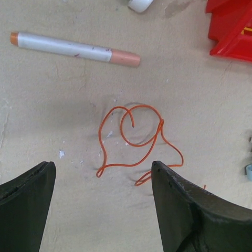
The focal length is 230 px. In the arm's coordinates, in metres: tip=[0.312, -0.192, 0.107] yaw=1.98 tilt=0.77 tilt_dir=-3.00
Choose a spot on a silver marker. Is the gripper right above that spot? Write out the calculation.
Silver marker: at (74, 49)
Spot straight below the gripper: (83, 143)
Error right in the image ≈ -0.010 m
Error up in the image ≈ 0.093 m
Image right, in the arm's axes = (cos(yaw), sin(yaw)) = (cos(1.98), sin(1.98)) = (-0.398, 0.917)
Image up, in the arm's axes = (-sin(yaw), cos(yaw)) = (-0.917, -0.398)
Move = error right × image right + error up × image up = -0.010 × (-0.398, 0.917) + 0.093 × (-0.917, -0.398) = (-0.081, -0.046) m
Goal = tip + move = (0.312, -0.192) + (-0.081, -0.046) = (0.231, -0.238) m
Length of the move = √((-0.081)² + (-0.046)²) = 0.093 m
Lined up (within 0.02 m)? 0.093 ≥ 0.02, so no
